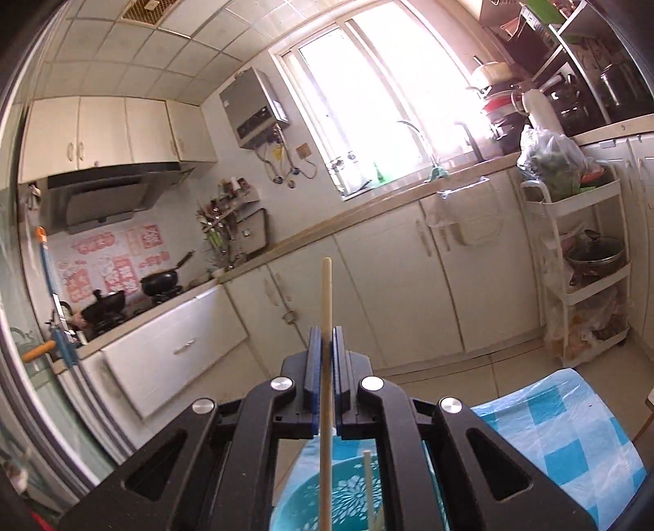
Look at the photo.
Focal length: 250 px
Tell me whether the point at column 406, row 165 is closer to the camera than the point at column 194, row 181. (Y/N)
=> Y.
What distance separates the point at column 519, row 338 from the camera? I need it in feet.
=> 2.7 ft, roughly.
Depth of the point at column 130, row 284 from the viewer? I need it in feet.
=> The point at column 130, row 284 sits about 4.3 ft away.
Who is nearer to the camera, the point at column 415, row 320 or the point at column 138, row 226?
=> The point at column 415, row 320 is nearer.
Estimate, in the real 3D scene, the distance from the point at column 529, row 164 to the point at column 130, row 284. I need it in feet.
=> Around 6.9 ft, point to point.
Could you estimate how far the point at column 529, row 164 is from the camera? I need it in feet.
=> It's 1.7 ft away.
